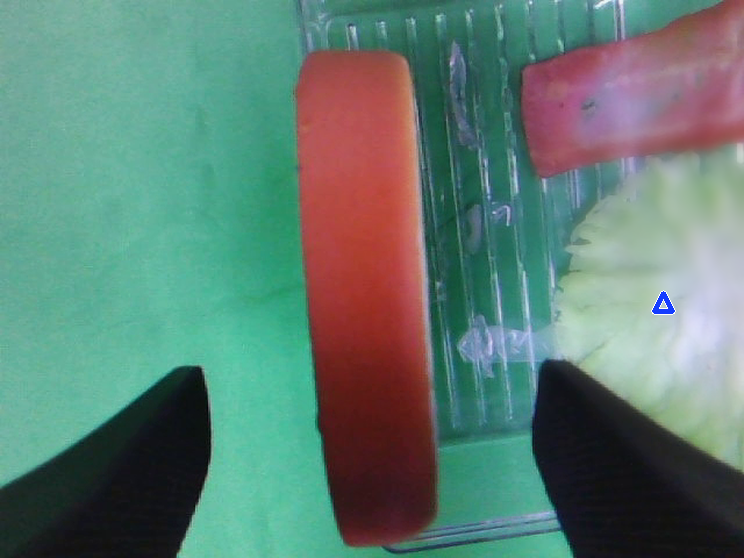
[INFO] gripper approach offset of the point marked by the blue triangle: 8.9 cm
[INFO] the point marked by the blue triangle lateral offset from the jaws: 10.9 cm right
